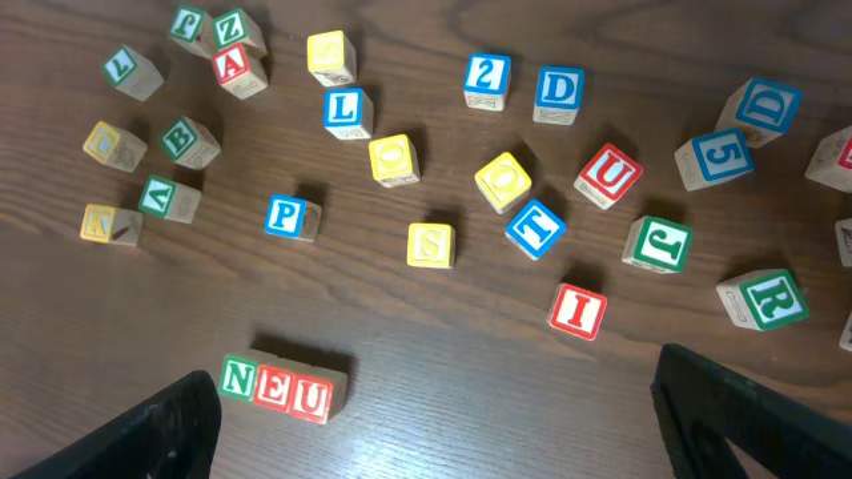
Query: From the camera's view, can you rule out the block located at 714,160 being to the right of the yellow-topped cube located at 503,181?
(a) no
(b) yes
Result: a
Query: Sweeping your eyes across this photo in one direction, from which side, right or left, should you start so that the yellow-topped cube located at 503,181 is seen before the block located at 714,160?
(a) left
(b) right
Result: a
